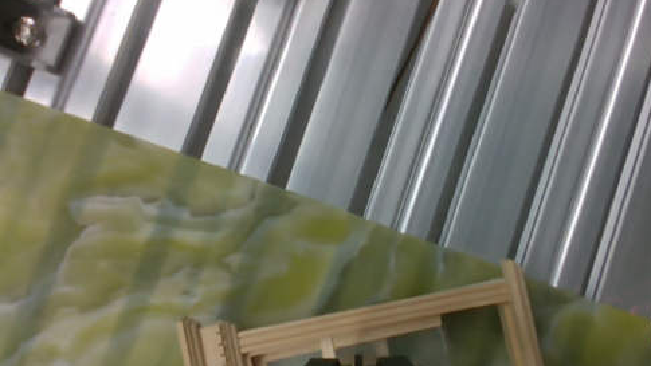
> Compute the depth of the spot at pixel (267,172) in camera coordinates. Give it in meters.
It's about 0.283 meters away.
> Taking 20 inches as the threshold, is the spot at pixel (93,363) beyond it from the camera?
Nope.
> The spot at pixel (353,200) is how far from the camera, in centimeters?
About 28.5 centimeters.
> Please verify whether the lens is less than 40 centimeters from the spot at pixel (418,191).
Yep.
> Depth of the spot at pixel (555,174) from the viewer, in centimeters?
Looks like 29.1 centimeters.
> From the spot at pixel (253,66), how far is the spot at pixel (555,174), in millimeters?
Estimated: 154 millimeters.
